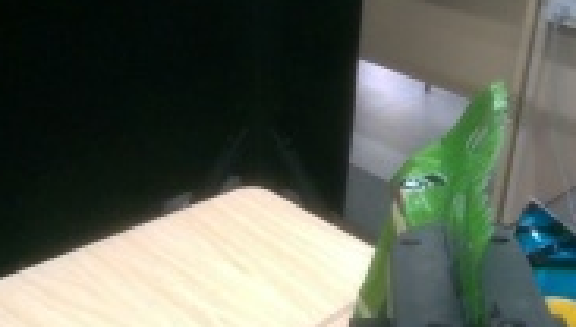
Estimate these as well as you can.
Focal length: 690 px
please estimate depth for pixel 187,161 1.65 m
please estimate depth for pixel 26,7 1.32 m
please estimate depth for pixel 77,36 1.39 m
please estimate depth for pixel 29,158 1.40 m
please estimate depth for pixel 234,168 1.73 m
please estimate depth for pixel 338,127 1.58 m
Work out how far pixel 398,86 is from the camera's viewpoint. 2.87 m
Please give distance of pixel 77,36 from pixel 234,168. 0.50 m
